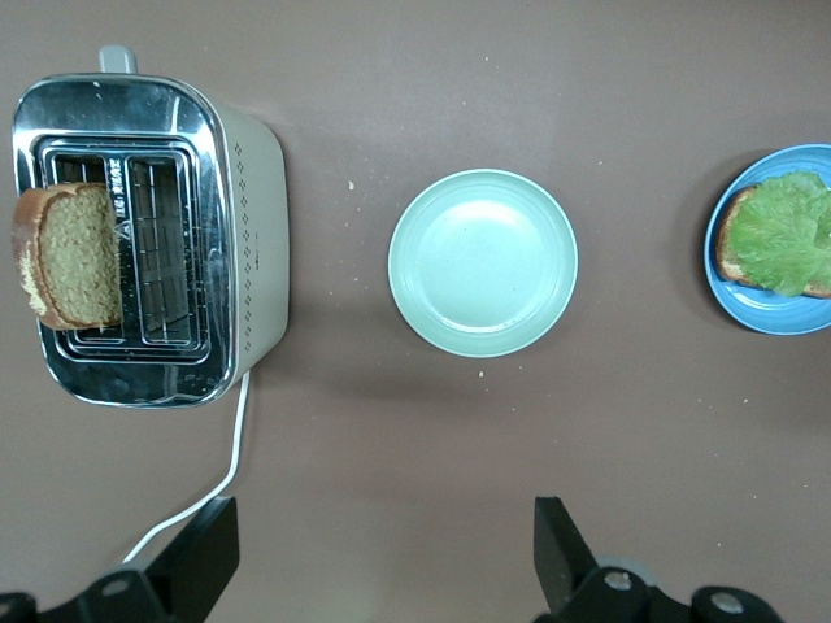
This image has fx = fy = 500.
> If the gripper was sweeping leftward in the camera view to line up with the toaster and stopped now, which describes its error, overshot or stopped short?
stopped short
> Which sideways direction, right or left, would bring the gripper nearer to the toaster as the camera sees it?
left
